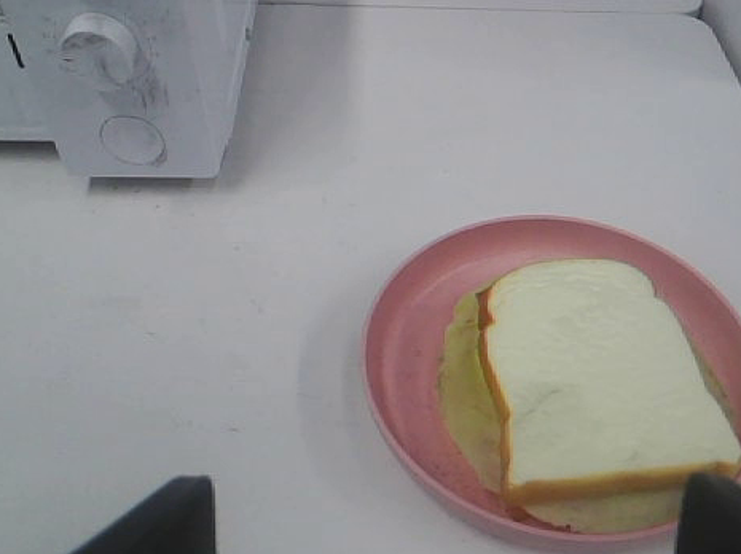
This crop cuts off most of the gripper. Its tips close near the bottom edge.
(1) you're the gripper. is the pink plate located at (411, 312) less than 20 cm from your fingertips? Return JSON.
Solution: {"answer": false}
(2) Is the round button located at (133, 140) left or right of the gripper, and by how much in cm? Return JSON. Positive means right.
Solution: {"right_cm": -18.2}
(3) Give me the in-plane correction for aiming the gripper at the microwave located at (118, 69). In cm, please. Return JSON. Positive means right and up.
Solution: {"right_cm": -16.8, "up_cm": 4.8}
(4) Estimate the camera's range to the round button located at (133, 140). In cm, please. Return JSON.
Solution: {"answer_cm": 48.1}
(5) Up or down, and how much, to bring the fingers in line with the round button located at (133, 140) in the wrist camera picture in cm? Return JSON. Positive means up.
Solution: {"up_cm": 0.4}
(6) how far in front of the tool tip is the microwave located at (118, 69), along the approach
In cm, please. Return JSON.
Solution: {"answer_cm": 34.8}
